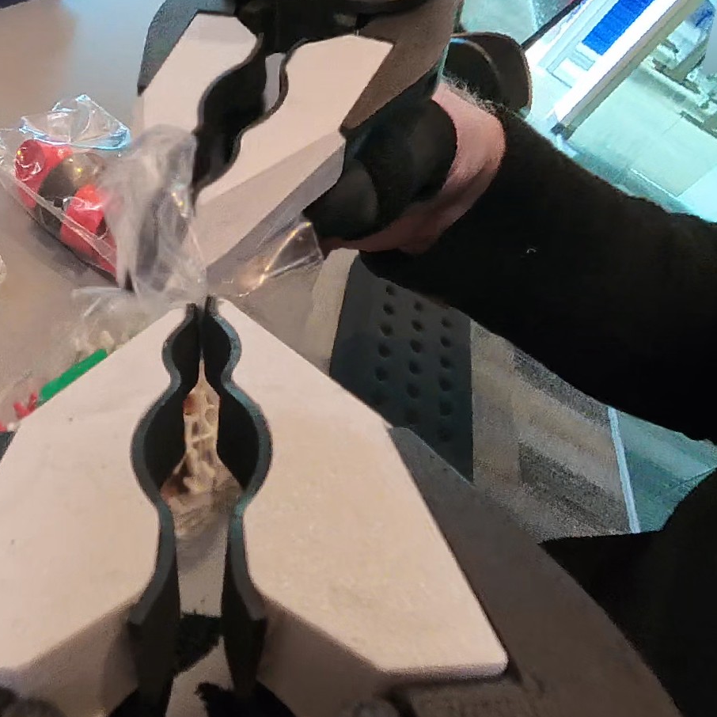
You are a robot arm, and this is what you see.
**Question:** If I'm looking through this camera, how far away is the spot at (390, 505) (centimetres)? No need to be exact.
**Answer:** 8 cm, roughly.

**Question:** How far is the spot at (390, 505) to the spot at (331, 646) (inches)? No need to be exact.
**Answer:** approx 1 in

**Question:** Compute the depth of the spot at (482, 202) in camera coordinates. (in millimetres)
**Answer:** Approximately 304 mm.

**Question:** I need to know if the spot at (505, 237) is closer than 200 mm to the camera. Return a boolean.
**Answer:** false

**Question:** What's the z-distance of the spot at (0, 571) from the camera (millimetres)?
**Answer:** Maybe 65 mm.

